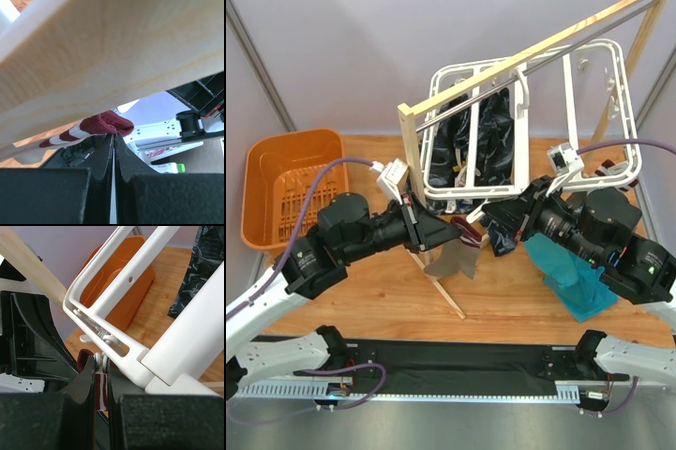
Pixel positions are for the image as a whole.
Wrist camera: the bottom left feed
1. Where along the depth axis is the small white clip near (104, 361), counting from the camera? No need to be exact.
Roughly 5 inches.
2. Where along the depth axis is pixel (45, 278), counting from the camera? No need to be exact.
Roughly 8 inches.
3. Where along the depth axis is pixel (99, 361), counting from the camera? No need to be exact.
Roughly 5 inches.
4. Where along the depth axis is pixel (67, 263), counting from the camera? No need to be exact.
Roughly 29 inches.
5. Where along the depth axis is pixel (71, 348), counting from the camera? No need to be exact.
Roughly 31 inches.
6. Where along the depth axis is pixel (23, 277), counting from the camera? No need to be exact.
Roughly 8 inches.
